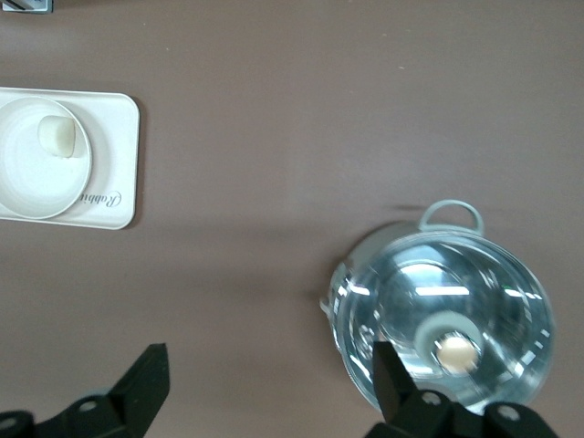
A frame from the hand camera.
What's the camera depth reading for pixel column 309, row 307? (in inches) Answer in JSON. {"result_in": 22.2}
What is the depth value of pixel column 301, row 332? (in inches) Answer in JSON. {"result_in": 22.4}
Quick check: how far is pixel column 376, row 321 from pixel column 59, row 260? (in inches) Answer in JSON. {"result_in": 21.2}
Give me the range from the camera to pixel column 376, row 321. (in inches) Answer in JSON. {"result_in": 19.7}
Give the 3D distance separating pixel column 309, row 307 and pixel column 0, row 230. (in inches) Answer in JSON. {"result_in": 21.9}
